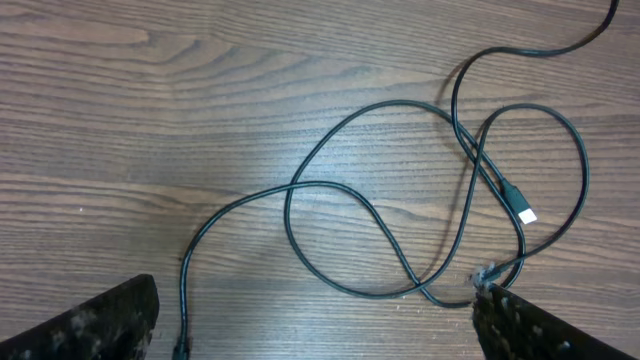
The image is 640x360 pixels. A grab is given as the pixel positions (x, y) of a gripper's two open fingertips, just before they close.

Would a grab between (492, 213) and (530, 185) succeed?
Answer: Yes

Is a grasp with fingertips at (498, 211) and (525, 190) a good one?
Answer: Yes

